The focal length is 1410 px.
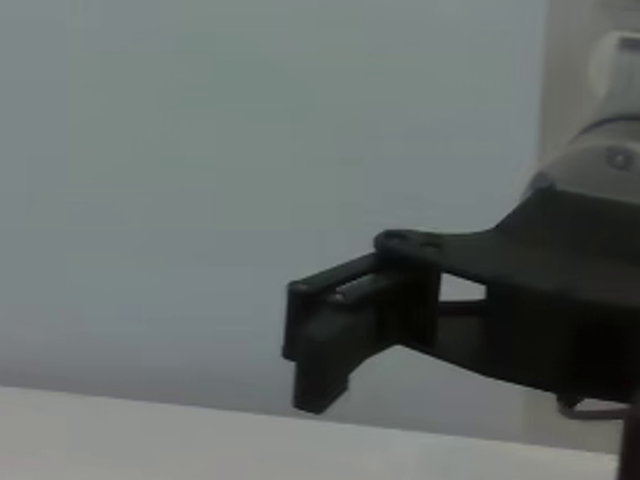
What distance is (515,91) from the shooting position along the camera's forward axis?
832 mm

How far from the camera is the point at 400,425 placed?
0.888 m

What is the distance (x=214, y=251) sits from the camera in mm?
876

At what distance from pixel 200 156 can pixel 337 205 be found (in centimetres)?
8.9

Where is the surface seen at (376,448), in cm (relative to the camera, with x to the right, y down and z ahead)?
(3.2, 12.0, 83.3)

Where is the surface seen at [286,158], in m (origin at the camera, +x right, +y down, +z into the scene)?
(-0.020, -0.049, 0.855)

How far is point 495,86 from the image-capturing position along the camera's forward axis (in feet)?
2.728

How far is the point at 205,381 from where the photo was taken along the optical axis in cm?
90.5

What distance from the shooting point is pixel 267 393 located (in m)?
0.900

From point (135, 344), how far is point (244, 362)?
7.1 cm

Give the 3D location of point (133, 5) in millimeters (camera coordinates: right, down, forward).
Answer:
(-113, -142, 842)

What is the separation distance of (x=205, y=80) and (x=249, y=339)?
0.545 feet

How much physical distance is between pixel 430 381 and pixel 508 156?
0.146m

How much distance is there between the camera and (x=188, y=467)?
787 mm

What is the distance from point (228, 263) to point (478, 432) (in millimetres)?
182

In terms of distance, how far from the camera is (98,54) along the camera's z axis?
2.797 ft

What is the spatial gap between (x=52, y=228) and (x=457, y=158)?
0.847ft

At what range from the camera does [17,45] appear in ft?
2.814
